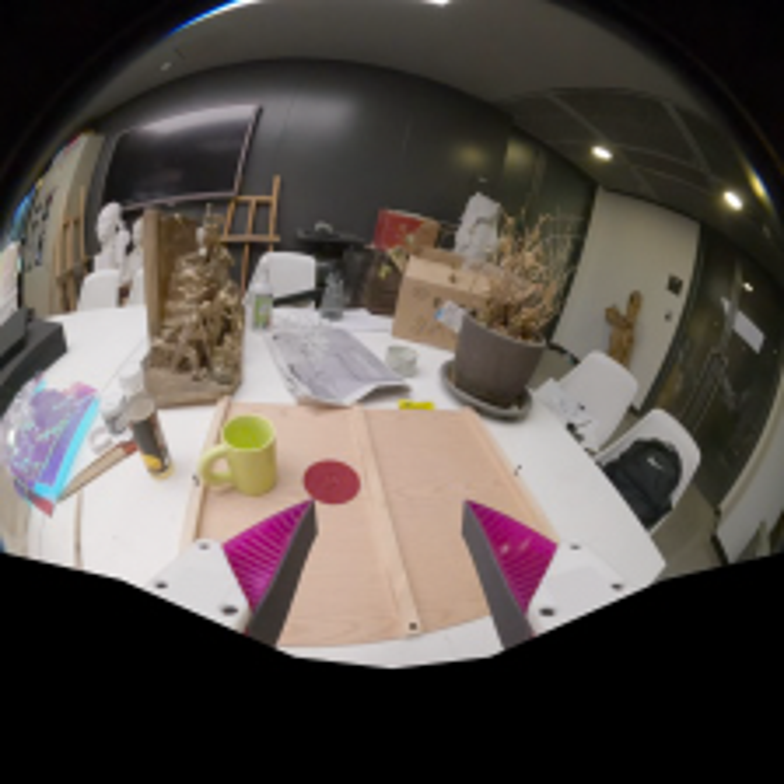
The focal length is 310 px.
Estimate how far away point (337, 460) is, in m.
0.50
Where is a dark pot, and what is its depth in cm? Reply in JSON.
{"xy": [495, 369], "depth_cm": 68.0}
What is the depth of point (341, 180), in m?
1.95
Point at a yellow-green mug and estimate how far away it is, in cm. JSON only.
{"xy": [246, 470], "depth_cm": 36.7}
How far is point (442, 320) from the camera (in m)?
0.97
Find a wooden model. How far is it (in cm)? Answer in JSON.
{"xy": [190, 260], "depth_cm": 57.0}
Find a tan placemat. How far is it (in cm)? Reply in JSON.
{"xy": [393, 561], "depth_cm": 35.0}
